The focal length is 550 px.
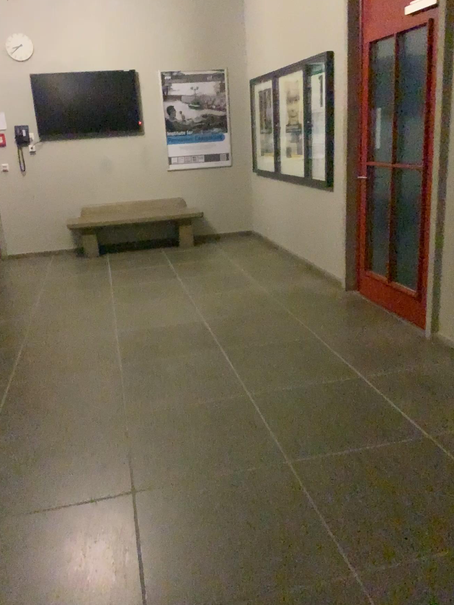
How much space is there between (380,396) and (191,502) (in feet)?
4.12

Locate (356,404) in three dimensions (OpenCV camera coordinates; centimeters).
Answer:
(68, 54, 293)

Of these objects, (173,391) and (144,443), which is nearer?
(144,443)

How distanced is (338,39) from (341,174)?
1.12 meters

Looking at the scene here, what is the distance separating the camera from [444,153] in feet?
10.7

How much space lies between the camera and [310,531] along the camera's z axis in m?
2.05

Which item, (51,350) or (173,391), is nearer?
(173,391)

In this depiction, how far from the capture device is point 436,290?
140 inches

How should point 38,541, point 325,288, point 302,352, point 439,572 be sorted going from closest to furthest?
1. point 439,572
2. point 38,541
3. point 302,352
4. point 325,288

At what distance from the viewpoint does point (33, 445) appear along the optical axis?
273 cm

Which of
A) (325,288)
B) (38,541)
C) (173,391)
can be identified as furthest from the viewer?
(325,288)

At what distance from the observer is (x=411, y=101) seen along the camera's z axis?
12.0ft

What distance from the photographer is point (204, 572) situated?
74.4 inches

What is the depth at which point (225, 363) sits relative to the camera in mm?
3544

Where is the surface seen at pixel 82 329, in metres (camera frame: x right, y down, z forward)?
(-1.13, 0.21, 4.32)

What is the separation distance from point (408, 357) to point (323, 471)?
4.34 feet

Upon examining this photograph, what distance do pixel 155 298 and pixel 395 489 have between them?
3.10 m

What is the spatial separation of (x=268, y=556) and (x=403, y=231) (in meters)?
2.71

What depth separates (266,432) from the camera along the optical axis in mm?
2715

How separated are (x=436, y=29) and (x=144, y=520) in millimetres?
3055

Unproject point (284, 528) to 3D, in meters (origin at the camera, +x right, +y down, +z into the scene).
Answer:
(0.21, 0.84, 2.07)

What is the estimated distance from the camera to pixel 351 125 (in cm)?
447
